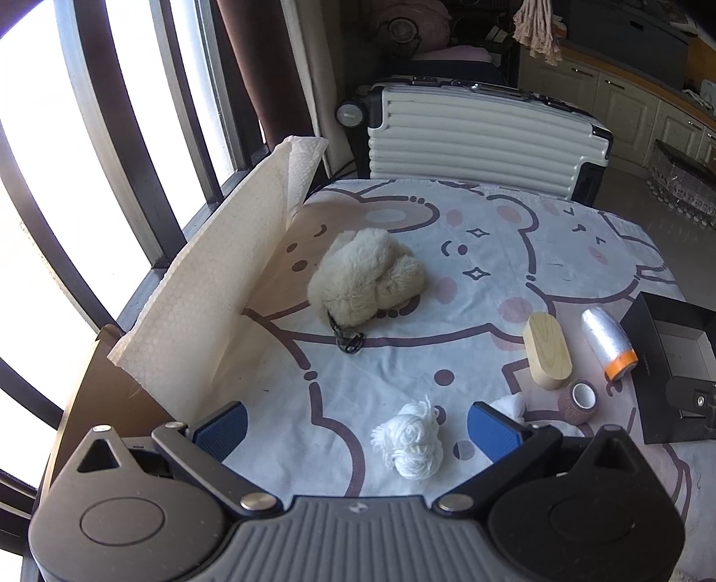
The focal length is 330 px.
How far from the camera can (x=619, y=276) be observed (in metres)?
0.423

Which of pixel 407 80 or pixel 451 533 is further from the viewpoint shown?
pixel 407 80

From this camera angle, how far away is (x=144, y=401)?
314mm

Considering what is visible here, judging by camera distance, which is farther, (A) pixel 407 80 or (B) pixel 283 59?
(A) pixel 407 80

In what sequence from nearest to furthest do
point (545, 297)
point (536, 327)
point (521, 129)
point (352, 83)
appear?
point (536, 327) → point (545, 297) → point (521, 129) → point (352, 83)

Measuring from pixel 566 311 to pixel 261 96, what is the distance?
1.912 feet

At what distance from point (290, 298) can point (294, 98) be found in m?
0.359

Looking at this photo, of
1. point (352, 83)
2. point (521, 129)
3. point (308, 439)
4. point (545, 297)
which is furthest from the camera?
point (352, 83)

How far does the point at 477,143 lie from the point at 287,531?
2.119 ft

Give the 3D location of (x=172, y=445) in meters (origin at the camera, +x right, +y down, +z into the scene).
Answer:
(-0.050, 0.032, 0.077)

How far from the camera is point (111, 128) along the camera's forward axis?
0.252 metres

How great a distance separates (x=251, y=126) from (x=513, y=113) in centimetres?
49.3

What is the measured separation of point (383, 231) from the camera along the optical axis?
40.4 centimetres

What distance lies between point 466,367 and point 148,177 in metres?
0.452

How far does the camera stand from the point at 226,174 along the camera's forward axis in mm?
573

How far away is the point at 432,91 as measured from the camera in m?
0.482

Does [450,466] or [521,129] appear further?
[521,129]

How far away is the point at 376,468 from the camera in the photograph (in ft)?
0.958

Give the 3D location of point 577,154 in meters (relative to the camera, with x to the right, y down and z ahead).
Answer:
(0.421, -0.330, 0.474)

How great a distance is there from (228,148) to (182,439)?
2.115 feet

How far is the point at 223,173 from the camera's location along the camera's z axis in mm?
564

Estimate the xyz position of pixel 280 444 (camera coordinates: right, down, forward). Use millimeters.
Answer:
(-77, 118, 314)

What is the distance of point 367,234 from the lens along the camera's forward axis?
15.82 inches
